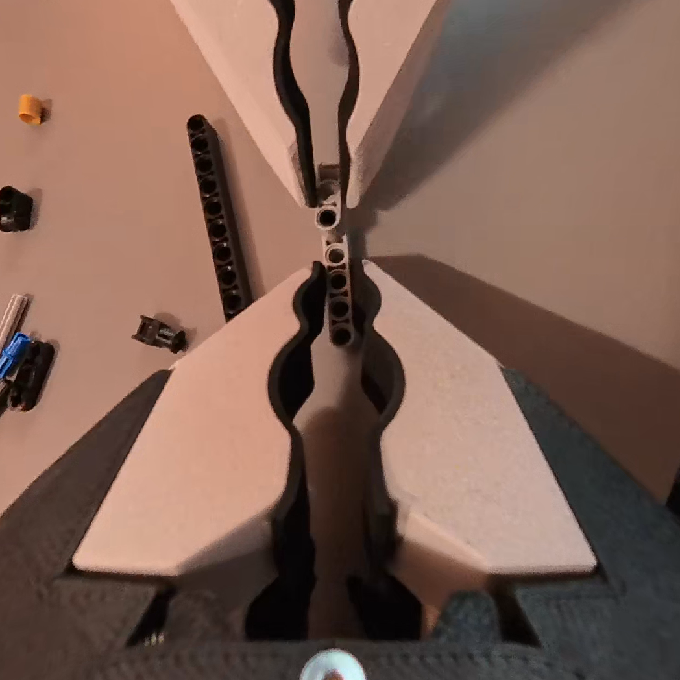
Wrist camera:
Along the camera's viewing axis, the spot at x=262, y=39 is 10.9 cm out.
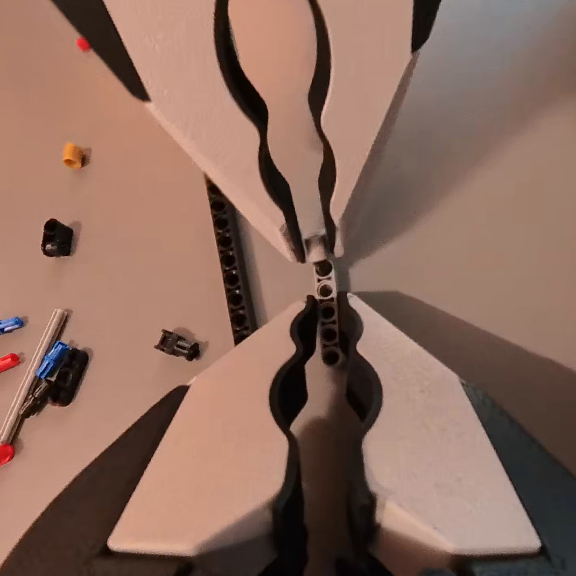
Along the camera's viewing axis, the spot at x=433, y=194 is 16.2 cm out.
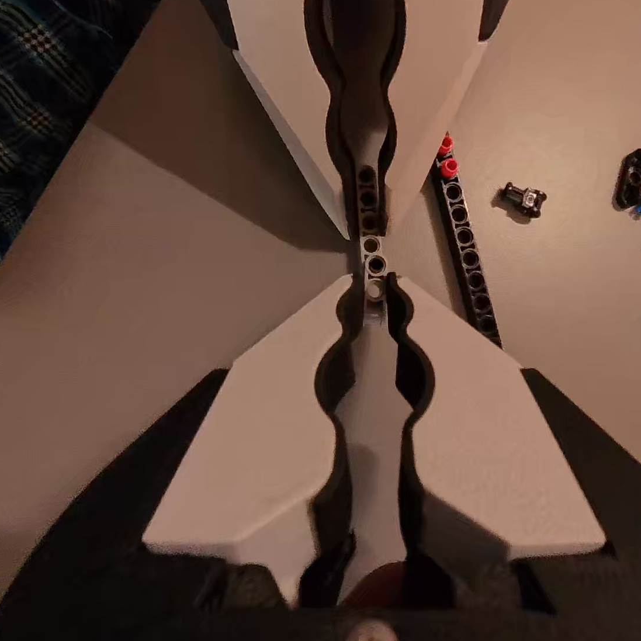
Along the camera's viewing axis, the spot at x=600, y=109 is 17.2 cm out.
